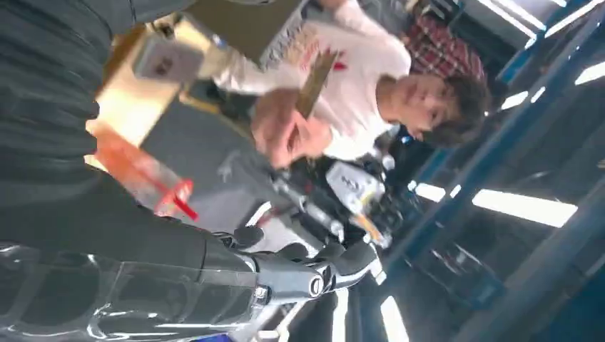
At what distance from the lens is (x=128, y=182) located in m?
0.529

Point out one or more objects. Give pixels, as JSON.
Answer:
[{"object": "card", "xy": [313, 82]}]

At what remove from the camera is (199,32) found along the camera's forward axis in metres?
0.604
